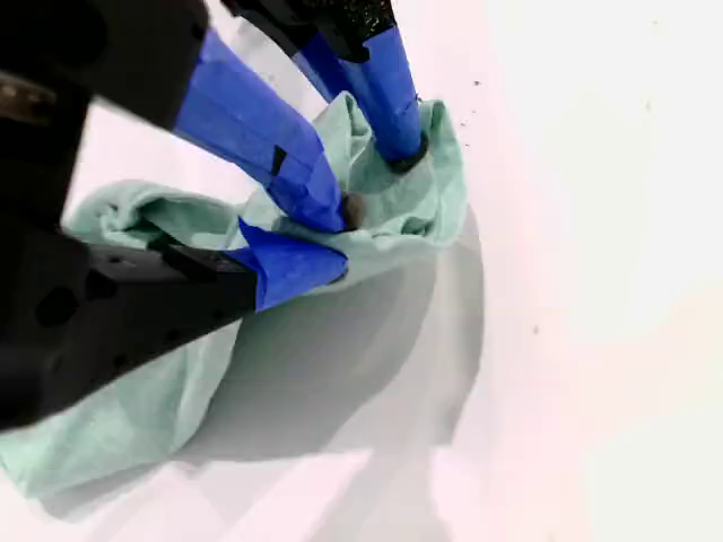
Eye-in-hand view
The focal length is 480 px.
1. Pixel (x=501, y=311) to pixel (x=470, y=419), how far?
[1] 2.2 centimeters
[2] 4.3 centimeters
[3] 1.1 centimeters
[2]
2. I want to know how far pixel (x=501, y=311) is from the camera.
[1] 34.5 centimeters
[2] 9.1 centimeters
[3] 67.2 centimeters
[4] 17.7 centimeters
[4]
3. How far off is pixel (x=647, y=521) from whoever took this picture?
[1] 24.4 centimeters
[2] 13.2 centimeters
[2]
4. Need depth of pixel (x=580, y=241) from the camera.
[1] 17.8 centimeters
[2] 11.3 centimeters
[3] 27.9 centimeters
[1]
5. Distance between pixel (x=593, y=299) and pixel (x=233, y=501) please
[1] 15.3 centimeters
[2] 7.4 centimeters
[1]
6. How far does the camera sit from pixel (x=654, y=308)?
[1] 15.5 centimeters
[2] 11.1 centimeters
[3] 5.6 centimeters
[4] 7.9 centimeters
[1]
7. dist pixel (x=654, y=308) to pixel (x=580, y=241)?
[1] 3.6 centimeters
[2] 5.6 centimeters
[1]
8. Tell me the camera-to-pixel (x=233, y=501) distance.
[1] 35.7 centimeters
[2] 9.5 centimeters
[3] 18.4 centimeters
[3]
